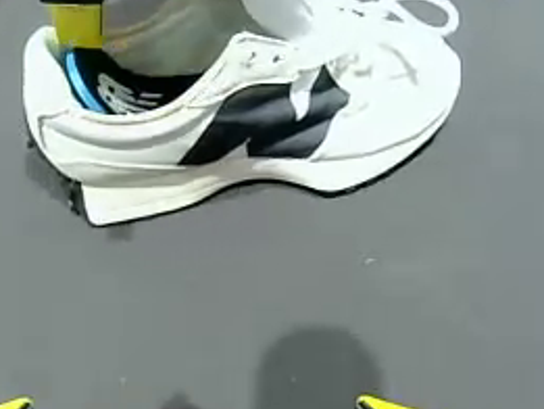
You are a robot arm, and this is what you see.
Q1. How far is the spot at (219, 220) from me, looking through this camera?
A1. About 28.1 cm

Q2. what depth is the spot at (84, 145) at
A2. About 21.1 cm

Q3. Is the spot at (265, 234) nearer than 60 cm to the camera or not? Answer yes or no.
A3. Yes

